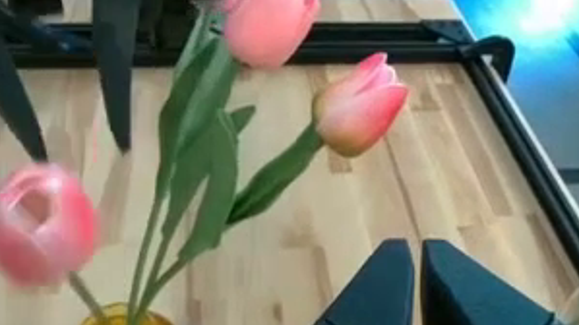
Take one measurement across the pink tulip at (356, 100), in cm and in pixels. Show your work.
True span ≈ 3.3 cm
Edges: (341, 80), (383, 135)
Span in pixels = √((383 - 341)² + (135 - 80)²) = 69 px
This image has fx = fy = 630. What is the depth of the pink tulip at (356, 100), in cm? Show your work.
Distance = focal length · true span / span in pixels = 630 · 3.3 / 69 = 30.1 cm
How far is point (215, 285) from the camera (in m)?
0.535
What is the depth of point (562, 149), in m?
2.107
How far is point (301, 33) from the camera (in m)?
0.289
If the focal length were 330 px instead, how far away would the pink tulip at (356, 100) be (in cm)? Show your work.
Distance = focal length · true span / span in pixels = 330 · 3.3 / 69 = 15.8 cm
